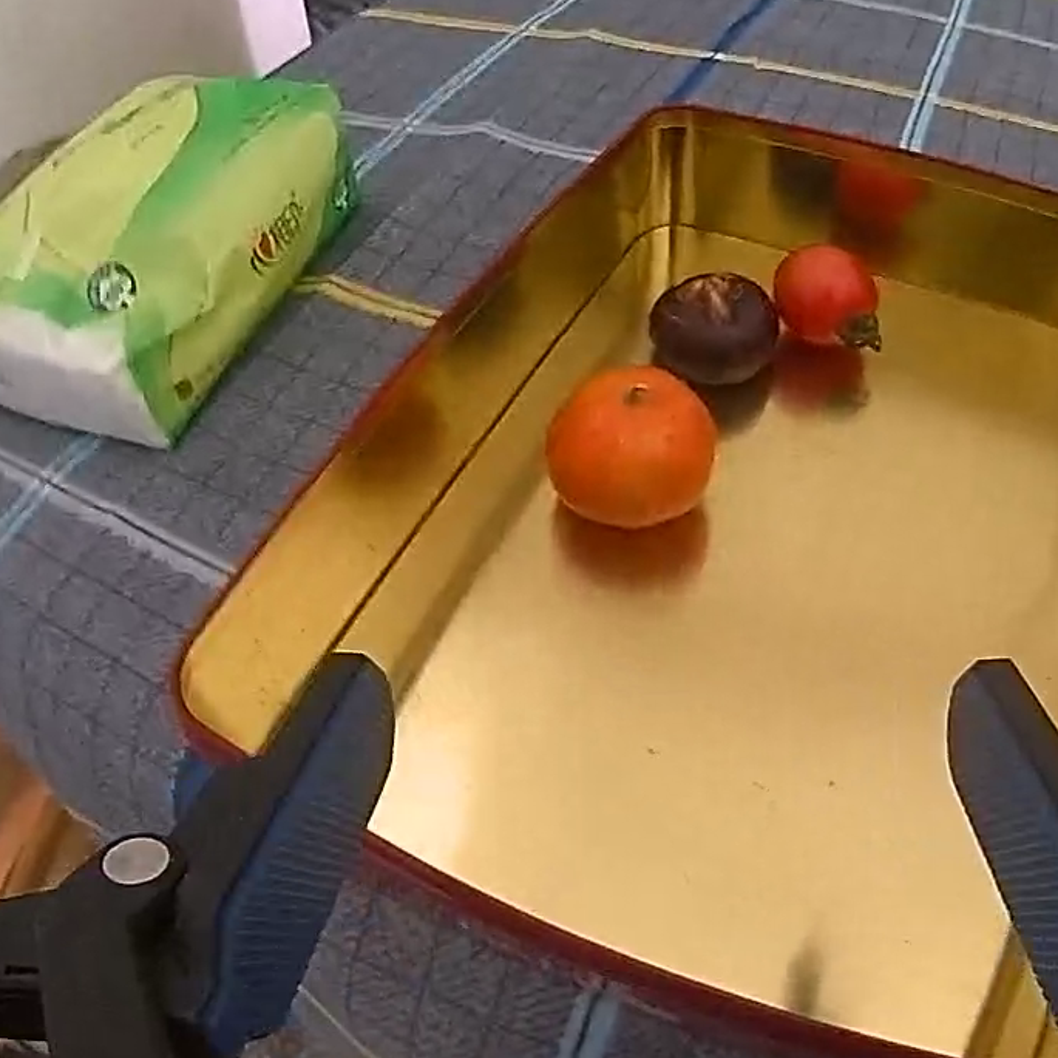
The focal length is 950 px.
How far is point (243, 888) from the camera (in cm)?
6.7
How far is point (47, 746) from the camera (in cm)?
20.9
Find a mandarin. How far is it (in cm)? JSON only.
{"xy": [632, 447], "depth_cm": 21.7}
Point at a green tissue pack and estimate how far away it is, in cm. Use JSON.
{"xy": [153, 274], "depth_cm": 24.9}
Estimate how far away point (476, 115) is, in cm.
39.0
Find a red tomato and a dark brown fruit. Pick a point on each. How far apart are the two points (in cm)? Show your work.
Red tomato: at (822, 298), depth ≈ 26.7 cm
Dark brown fruit: at (715, 328), depth ≈ 26.1 cm
Gap across the image ≈ 3.2 cm
Depth gap = 26.7 - 26.1 = 0.6 cm
Straight-line distance = sqrt(gap across the image^2 + depth gap^2) = sqrt(3.2^2 + 0.6^2) = 3.3 cm
